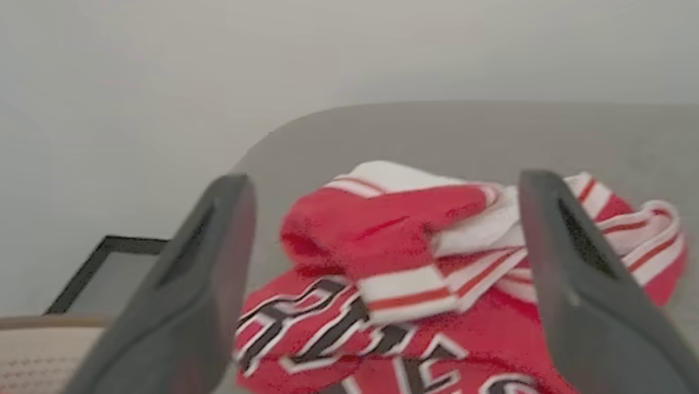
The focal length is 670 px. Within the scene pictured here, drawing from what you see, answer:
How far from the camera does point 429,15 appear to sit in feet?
1.957

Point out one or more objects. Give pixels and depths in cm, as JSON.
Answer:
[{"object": "garment", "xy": [425, 372], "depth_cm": 25.5}]

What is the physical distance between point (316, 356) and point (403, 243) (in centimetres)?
5.7

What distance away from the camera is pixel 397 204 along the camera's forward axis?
271 millimetres

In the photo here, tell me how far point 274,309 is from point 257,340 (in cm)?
1.4

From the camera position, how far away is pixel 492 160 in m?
0.447

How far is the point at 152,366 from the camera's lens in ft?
0.247

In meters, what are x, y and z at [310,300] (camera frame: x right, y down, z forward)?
(-0.016, 0.042, 0.287)

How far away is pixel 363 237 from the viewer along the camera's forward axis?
0.262 metres

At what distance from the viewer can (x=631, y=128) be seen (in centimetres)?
45.2

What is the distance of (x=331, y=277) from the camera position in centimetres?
28.8

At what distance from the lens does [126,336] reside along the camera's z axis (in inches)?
3.09

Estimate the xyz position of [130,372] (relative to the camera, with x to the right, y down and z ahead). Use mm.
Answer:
(-22, 18, 74)
